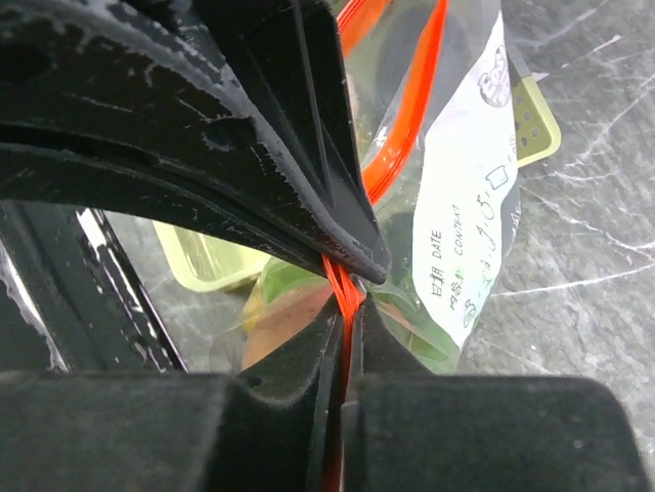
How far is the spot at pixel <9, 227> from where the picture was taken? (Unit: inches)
13.8

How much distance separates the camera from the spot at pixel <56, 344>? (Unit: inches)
13.2

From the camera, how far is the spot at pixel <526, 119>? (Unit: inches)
13.3

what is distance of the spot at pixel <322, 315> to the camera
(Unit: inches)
4.6

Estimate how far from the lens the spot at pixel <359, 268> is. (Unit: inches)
4.9

